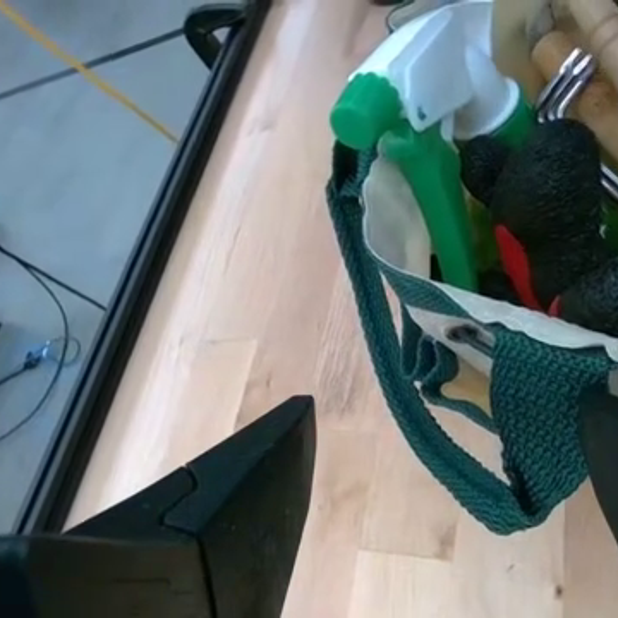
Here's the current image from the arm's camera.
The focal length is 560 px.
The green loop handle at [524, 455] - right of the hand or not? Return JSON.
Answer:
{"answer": true}
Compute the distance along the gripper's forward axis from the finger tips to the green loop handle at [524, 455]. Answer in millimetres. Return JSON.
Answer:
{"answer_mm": 8}
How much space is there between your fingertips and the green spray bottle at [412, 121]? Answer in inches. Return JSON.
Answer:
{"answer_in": 3}
